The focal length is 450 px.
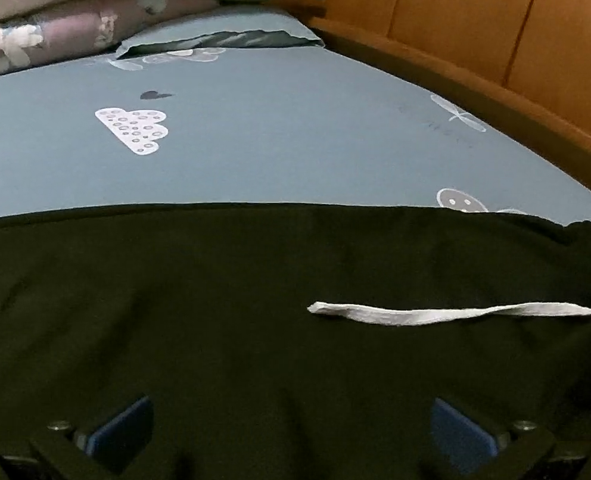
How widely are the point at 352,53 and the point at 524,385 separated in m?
0.79

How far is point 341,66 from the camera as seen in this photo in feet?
2.57

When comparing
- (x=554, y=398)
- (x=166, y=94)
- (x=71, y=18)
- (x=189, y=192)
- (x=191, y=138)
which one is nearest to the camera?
(x=554, y=398)

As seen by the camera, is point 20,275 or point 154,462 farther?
point 20,275

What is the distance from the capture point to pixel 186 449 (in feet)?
0.57

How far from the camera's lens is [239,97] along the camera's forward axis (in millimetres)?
555

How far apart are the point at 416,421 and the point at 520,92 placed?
612 mm

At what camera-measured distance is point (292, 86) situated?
0.63 meters

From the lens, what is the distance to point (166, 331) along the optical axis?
0.23 m

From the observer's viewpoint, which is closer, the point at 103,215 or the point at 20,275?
the point at 20,275

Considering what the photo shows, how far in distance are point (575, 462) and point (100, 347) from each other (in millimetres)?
213

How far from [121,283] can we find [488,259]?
272mm

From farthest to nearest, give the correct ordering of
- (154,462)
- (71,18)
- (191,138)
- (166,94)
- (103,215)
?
(71,18)
(166,94)
(191,138)
(103,215)
(154,462)

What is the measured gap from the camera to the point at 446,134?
580 millimetres

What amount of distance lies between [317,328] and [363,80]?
0.59 meters

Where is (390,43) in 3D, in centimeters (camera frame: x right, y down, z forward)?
(18.1, -38.3, 78.3)

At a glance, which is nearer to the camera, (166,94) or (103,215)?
(103,215)

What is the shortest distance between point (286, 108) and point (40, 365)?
1.431ft

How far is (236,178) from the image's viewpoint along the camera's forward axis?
37.8cm

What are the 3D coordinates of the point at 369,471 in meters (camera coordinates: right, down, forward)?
(0.034, 0.103, 0.177)

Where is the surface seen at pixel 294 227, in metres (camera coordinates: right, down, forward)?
(-0.001, -0.009, 0.320)

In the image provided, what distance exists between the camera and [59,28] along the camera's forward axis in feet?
2.06

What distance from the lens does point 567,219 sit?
0.45 metres
